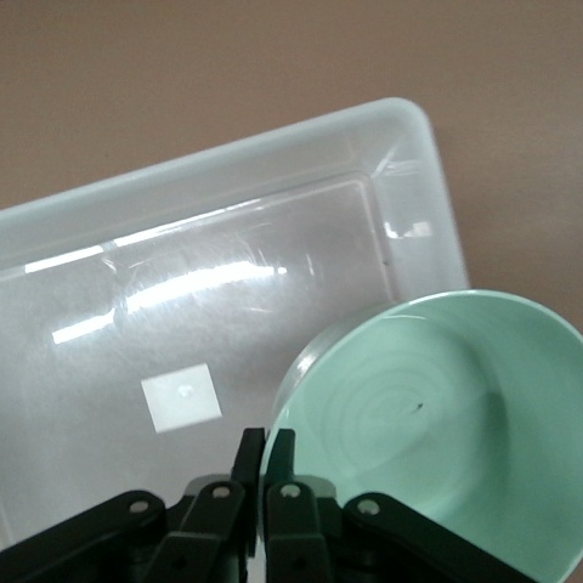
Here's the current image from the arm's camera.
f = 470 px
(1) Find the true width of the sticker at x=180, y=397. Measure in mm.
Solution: Around 45 mm, I'd say.
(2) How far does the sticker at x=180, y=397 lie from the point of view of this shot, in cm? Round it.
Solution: The sticker at x=180, y=397 sits about 30 cm away.
